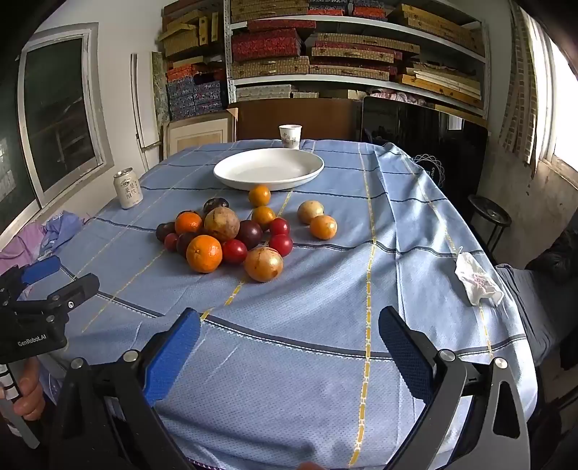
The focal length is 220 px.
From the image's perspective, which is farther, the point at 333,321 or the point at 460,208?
the point at 460,208

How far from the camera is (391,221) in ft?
1.114

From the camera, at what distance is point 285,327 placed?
202mm

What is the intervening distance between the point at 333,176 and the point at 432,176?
1195mm

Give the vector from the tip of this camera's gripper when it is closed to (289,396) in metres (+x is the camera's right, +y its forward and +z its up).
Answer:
(-0.002, 0.018, -0.081)

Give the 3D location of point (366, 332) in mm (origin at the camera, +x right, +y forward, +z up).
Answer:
(75, 198, -84)

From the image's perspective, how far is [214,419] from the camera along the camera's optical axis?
0.408 ft

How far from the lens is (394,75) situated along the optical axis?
1.044 meters

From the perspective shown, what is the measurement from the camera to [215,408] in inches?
5.18

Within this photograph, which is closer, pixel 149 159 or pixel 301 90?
pixel 301 90

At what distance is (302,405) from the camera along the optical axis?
0.140 metres

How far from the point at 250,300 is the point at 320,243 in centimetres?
13.8

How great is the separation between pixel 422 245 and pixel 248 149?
0.654 m

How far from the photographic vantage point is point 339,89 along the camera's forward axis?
4.034ft

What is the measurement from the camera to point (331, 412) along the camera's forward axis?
0.441 ft

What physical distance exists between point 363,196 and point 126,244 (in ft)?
1.540

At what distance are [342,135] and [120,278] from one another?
1.465m

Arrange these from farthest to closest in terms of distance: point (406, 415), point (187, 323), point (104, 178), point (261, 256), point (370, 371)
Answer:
point (104, 178) > point (261, 256) > point (370, 371) > point (406, 415) > point (187, 323)

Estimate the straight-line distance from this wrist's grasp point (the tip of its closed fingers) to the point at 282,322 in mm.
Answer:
85

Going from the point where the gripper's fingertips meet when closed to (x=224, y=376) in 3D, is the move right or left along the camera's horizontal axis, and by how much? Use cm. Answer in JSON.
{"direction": "left", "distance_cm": 5.6}

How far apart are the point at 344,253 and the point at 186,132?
1656 mm

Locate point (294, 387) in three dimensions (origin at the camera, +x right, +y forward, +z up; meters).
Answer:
(0.003, 0.153, -0.113)

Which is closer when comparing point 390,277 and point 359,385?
point 359,385

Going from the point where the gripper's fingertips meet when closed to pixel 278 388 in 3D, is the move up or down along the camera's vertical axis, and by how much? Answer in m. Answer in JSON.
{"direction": "down", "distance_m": 0.077}

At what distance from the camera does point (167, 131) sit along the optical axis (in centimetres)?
140.2

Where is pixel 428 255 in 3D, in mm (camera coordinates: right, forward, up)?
(200, 279, -12)

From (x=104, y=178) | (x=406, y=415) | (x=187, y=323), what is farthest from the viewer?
(x=104, y=178)
